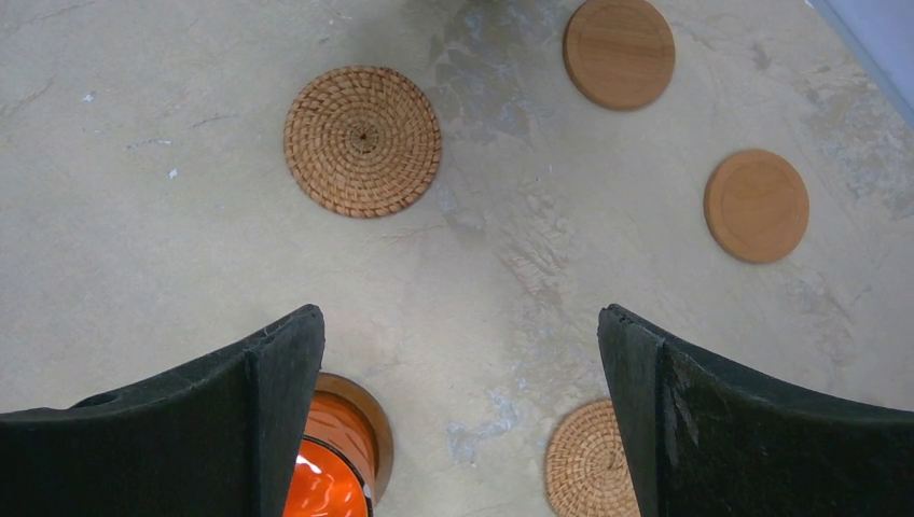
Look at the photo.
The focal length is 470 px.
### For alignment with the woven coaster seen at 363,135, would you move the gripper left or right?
Left.

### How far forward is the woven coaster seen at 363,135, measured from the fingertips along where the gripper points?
19.3 cm.

